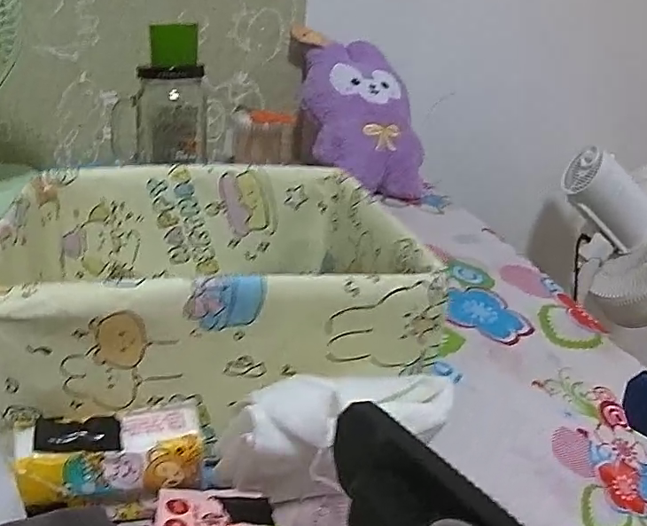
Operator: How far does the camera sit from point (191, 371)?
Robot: 7.9 inches
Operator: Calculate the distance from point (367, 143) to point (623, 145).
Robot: 25.0 inches
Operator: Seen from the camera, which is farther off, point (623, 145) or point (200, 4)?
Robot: point (623, 145)
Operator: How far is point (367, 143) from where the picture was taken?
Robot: 24.3 inches
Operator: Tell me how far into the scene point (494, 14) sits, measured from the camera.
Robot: 29.6 inches
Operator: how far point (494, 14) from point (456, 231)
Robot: 16.1 inches
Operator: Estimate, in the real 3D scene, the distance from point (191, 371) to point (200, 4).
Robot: 22.5 inches
